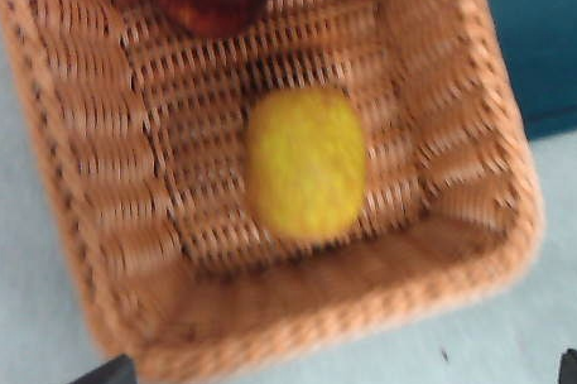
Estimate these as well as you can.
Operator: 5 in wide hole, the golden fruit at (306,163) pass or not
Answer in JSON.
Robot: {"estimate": true}
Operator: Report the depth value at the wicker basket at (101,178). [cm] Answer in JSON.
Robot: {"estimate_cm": 24.3}
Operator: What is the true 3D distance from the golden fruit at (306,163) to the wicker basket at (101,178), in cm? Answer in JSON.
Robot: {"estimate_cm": 8.6}
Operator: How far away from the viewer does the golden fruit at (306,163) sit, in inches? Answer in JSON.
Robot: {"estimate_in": 9.7}
